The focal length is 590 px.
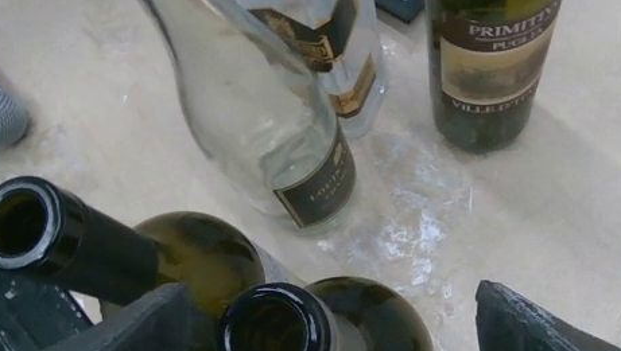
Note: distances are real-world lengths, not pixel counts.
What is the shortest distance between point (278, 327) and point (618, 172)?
0.364 meters

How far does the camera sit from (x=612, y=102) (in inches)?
17.29

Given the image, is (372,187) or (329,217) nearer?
(329,217)

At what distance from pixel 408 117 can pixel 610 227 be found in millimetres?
172

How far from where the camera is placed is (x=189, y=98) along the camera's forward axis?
0.956ft

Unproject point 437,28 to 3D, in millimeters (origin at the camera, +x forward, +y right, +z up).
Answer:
(324, 70, 80)

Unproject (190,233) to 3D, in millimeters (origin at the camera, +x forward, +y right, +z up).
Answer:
(249, -51, -25)

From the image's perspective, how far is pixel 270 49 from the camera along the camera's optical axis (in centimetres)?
29.1

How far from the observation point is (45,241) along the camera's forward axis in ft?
0.531

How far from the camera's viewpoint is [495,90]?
0.354 m

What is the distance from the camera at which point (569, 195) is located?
42.1 cm

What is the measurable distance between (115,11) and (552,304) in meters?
0.471

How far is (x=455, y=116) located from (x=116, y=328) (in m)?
0.328

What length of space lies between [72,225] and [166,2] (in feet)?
0.346

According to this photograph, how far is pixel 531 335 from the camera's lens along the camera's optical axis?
107mm

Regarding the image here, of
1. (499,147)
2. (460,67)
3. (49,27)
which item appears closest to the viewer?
(460,67)

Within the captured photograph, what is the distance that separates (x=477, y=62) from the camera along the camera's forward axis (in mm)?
325

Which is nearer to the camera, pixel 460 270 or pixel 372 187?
pixel 460 270

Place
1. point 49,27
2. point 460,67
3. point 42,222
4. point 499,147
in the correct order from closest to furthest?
point 42,222 < point 460,67 < point 499,147 < point 49,27

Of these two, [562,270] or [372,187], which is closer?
[562,270]

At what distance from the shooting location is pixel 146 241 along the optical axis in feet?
0.684

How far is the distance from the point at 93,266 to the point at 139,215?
32.5 centimetres

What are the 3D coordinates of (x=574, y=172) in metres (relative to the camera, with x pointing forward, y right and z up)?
(0.426, 0.196, 0.002)
